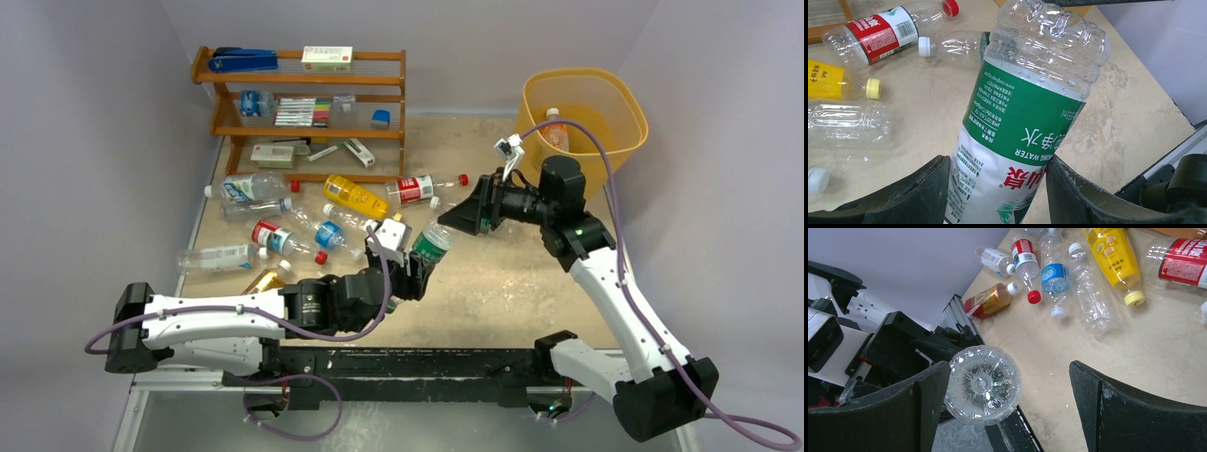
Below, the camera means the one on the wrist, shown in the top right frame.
Need to know how long the red-labelled bottle near column 878, row 30 is before moving on.
Answer:
roughly 223 mm
